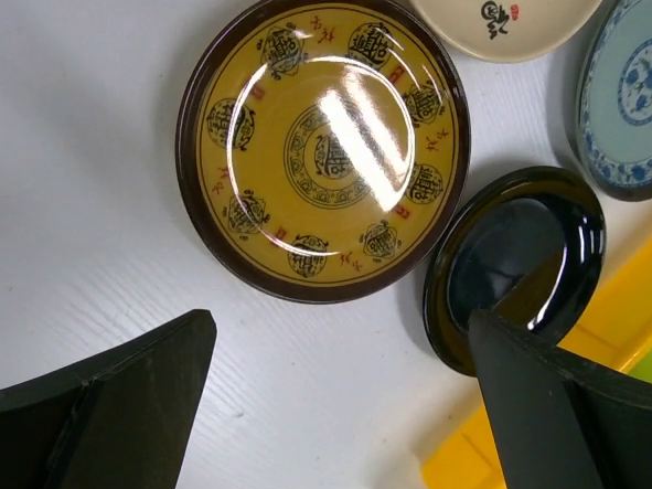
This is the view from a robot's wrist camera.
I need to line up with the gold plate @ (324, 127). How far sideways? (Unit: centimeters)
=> 0.9 to the left
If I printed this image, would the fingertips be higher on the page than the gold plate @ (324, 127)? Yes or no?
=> no
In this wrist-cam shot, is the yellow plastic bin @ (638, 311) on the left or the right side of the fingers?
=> right
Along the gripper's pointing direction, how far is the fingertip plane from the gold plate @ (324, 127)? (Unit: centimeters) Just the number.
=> 11.1
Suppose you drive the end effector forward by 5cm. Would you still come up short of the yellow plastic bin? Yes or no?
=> yes
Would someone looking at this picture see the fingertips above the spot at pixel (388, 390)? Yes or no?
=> yes
